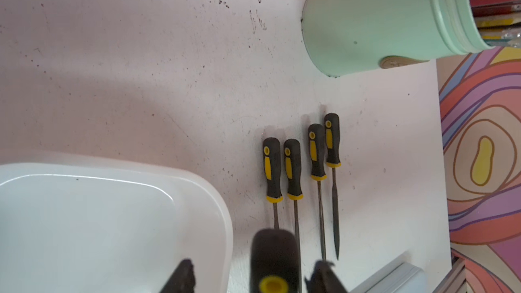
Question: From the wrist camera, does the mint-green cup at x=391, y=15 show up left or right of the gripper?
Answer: Right

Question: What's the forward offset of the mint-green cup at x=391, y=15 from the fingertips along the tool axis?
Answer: 18.8 cm

